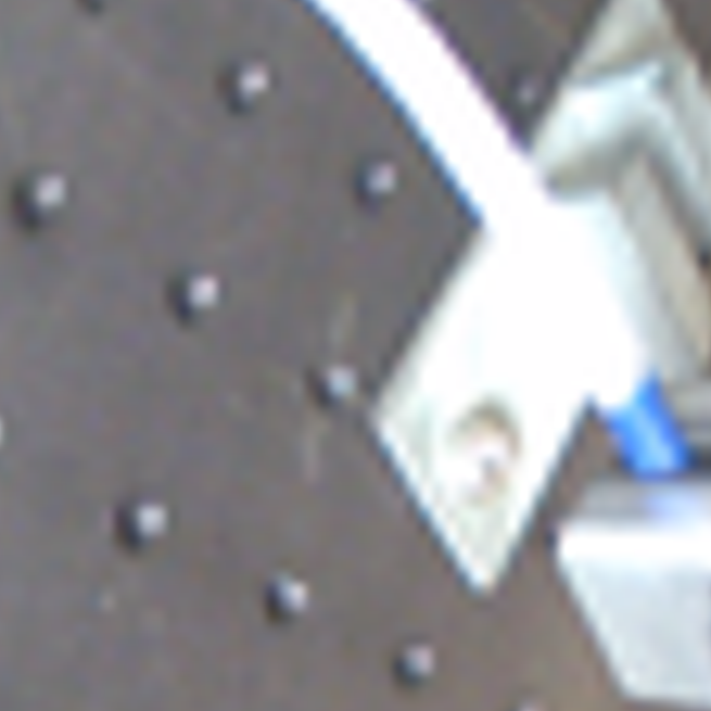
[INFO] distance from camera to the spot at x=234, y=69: 19 centimetres
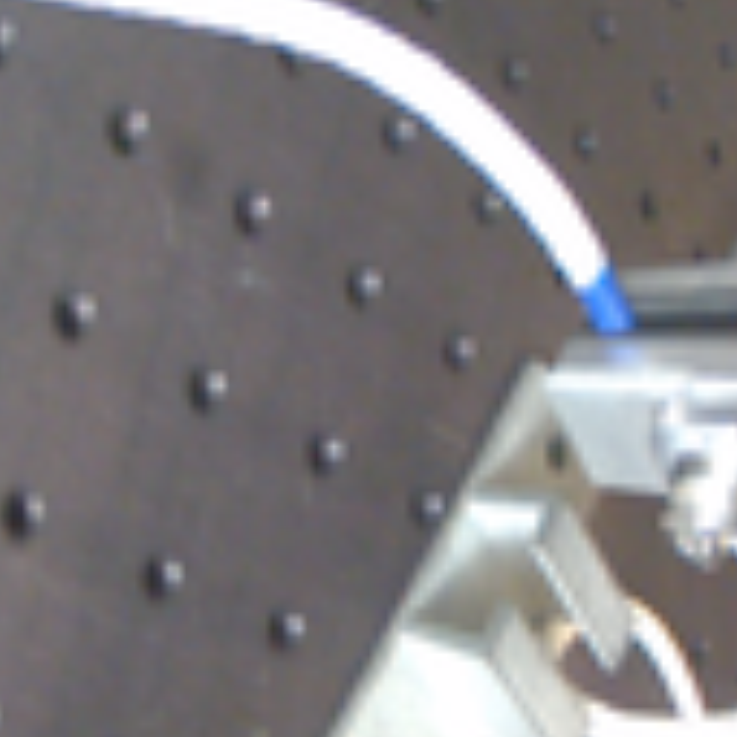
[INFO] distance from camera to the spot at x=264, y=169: 16 centimetres
